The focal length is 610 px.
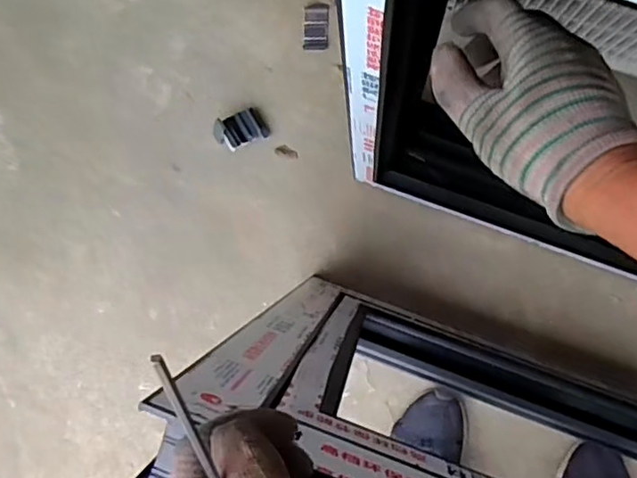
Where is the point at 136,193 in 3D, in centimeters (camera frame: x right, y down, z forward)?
(-30.0, -7.4, 99.8)

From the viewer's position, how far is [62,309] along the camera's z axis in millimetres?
1000

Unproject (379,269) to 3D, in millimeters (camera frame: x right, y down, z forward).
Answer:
(95, 48, 949)

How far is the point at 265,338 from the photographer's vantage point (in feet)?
1.68

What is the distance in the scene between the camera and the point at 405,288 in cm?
95.3

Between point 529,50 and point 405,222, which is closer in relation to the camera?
point 529,50

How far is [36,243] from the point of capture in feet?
3.25

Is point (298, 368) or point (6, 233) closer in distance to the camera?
point (298, 368)

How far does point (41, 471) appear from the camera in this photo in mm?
1067

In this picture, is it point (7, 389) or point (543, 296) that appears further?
point (7, 389)

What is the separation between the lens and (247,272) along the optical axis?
98.5cm

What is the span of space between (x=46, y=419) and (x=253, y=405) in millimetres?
835

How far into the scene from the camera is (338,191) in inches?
37.45

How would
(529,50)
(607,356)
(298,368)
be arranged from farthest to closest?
(607,356)
(298,368)
(529,50)

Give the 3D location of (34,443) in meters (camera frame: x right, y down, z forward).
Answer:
(-0.499, 0.359, 1.058)

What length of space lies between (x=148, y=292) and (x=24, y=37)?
0.48 metres

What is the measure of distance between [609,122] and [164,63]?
32.15 inches

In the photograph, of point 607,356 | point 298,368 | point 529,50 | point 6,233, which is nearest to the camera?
point 529,50

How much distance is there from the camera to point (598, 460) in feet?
2.90

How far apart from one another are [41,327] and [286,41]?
0.62 meters

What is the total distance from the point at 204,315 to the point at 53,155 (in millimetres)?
370

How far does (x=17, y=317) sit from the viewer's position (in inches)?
40.01

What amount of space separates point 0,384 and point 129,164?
0.45 meters
